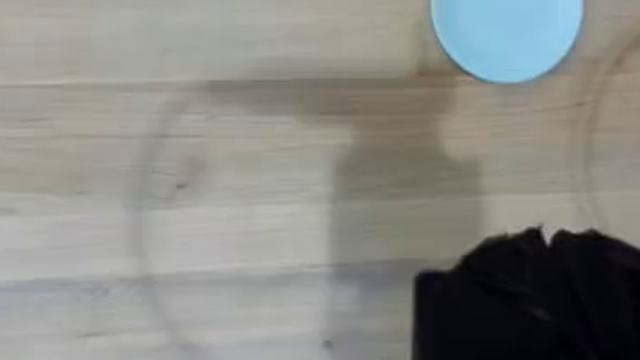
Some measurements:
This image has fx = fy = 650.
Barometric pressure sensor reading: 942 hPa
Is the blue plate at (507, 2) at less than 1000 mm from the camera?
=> Yes
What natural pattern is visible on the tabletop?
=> Wood grain.
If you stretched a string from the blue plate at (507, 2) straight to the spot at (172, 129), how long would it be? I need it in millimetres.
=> About 261 mm
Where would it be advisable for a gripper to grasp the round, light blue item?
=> By its rim.
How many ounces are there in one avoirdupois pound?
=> 16 ounces
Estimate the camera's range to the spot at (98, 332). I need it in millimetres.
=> About 494 mm
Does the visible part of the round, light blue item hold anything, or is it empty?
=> It is empty.
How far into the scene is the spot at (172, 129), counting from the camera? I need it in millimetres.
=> About 484 mm
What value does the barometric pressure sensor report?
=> 942 hPa
